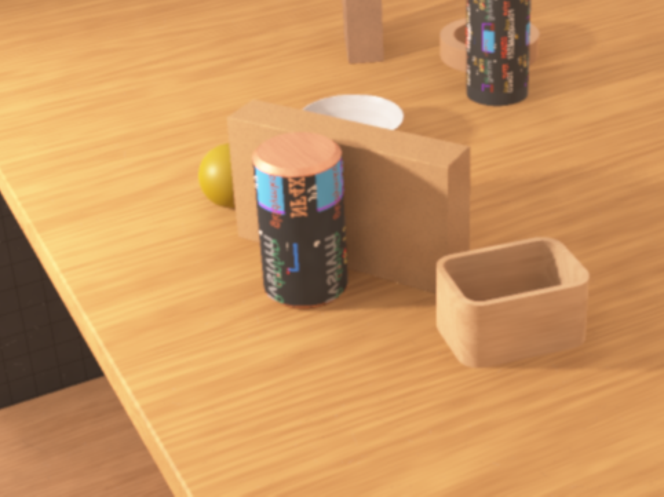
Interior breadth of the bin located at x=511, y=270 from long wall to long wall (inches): 2.3
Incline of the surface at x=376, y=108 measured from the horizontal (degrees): 46
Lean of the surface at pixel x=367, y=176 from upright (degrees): 0
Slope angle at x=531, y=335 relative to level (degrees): 90
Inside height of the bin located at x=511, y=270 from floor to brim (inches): 1.9
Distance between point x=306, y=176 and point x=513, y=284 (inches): 7.0
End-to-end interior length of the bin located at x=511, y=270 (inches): 3.4
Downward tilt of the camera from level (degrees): 32
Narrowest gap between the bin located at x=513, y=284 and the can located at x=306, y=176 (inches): 3.1
